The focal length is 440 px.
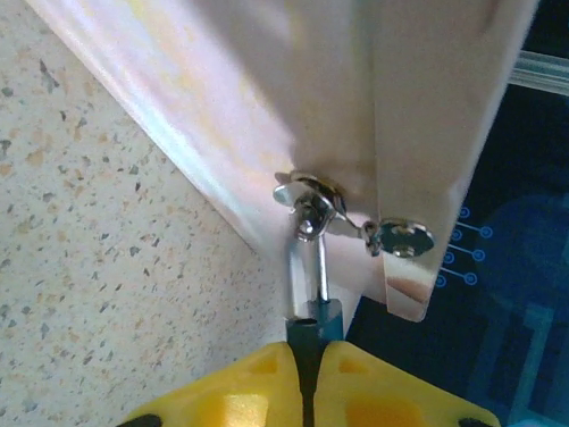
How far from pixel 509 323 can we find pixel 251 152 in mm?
611

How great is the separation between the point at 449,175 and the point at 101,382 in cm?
12.9

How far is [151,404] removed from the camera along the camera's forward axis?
67 millimetres

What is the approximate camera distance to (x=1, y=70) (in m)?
0.085

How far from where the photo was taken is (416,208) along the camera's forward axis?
7.9cm

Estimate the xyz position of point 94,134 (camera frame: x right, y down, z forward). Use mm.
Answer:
(-46, -19, 110)

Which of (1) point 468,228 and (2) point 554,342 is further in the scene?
(1) point 468,228

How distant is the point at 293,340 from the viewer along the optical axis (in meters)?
0.087

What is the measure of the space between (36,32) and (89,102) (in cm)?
2.0

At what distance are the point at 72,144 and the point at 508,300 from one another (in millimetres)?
632

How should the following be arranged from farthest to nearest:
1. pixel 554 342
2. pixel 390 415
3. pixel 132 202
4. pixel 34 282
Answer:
pixel 554 342
pixel 132 202
pixel 34 282
pixel 390 415

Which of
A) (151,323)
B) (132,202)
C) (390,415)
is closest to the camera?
(390,415)

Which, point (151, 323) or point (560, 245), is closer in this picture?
point (151, 323)

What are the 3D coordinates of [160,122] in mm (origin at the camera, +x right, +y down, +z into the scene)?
(-31, -23, 113)

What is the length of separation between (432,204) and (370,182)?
0.012 meters

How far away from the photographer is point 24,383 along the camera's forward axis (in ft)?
0.378

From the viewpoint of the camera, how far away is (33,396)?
0.392 feet

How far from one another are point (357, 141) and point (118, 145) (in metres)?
0.072

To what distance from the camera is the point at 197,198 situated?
16.0cm

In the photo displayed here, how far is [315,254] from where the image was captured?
0.314 ft

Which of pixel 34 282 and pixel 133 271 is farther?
pixel 133 271

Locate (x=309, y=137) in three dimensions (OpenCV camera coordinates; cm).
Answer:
(0.5, -1.4, 8.0)

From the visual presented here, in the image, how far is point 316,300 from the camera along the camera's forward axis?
0.314 feet
